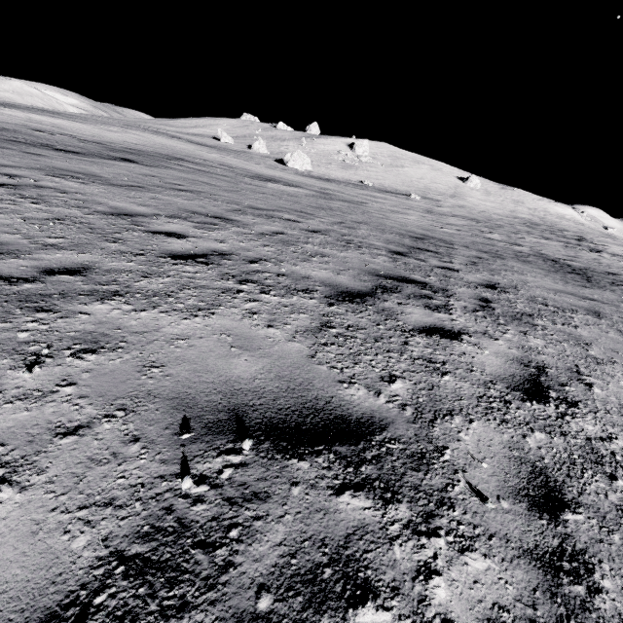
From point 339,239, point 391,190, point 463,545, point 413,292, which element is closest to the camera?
point 463,545

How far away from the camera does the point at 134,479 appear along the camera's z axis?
4.45 feet

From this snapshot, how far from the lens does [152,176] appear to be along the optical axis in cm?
991

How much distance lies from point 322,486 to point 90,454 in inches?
42.7

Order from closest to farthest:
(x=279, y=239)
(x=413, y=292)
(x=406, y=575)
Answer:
(x=406, y=575), (x=413, y=292), (x=279, y=239)

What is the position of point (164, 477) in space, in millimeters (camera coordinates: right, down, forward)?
(-653, 739, 1388)

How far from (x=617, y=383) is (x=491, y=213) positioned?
48717 millimetres

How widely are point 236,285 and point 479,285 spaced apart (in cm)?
509

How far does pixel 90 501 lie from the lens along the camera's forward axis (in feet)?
4.09

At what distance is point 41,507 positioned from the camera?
3.92ft

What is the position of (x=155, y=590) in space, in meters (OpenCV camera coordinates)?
(-0.53, 0.94, 1.05)

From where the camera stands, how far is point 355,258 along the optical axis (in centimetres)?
604

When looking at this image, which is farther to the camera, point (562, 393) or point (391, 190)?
point (391, 190)

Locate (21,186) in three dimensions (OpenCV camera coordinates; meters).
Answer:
(-5.07, -2.19, 5.45)

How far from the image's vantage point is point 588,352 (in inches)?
161

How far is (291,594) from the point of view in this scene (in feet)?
3.65

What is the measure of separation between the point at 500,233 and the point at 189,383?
86.2 feet

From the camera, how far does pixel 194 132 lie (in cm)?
6569

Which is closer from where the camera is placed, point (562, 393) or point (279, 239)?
point (562, 393)

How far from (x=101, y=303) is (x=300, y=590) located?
8.15 ft

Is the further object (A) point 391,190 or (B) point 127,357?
(A) point 391,190

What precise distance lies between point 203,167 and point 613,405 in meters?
18.1

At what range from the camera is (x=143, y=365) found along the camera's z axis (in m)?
2.01
